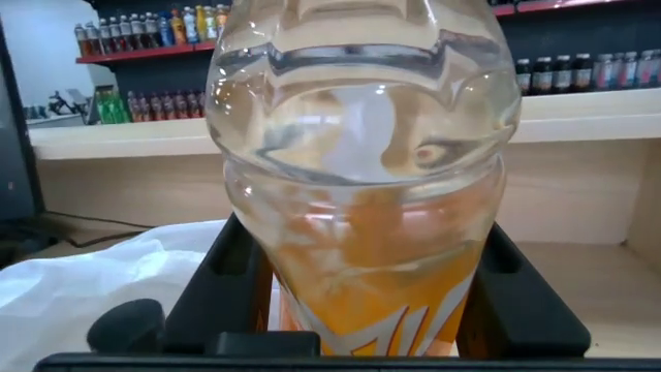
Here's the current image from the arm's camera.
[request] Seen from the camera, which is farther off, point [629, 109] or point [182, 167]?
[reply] Out of point [629, 109] and point [182, 167], the one further from the camera is point [182, 167].
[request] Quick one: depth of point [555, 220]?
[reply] The estimated depth of point [555, 220] from the camera is 42.9 cm.
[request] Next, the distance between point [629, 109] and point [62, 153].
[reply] The 3D distance between point [629, 109] and point [62, 153] comes to 61.6 cm.
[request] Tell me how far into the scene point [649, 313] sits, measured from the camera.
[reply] Point [649, 313] lies at roughly 31.1 cm from the camera.
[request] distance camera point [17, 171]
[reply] The distance between the lens and point [17, 171] is 40.3 cm.
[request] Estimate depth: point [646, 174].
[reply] The picture puts point [646, 174] at a depth of 36.2 cm.
